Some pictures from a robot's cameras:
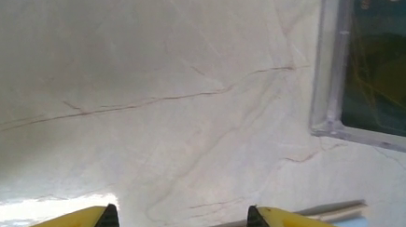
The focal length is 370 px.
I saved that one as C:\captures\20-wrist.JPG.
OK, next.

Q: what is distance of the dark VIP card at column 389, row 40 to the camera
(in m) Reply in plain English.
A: Approximately 0.162 m.
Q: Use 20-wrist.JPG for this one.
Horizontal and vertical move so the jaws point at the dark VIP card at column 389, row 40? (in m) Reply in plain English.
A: Move the gripper 0.093 m to the right and 0.020 m up.
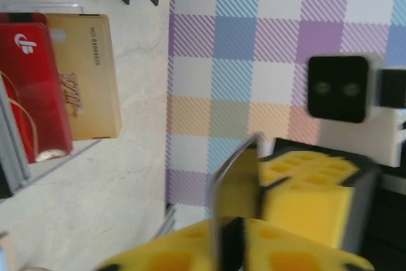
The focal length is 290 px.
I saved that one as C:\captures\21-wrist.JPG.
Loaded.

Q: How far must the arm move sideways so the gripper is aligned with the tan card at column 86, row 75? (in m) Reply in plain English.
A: Maybe 0.098 m to the left.
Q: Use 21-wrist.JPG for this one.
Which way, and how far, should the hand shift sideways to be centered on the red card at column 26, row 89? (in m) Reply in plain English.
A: For the red card at column 26, row 89: 0.119 m to the left.
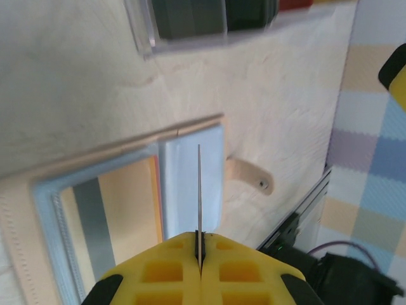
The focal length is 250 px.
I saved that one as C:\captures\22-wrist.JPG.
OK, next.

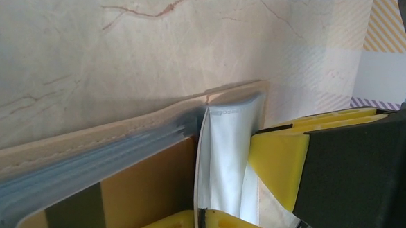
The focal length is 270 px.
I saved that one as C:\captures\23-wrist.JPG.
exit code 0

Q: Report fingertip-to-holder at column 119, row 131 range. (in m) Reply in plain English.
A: I'd put it at 0.043 m.
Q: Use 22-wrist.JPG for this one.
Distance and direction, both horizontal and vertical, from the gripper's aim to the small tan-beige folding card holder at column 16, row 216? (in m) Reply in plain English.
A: Translate 0.080 m to the left and 0.001 m up.
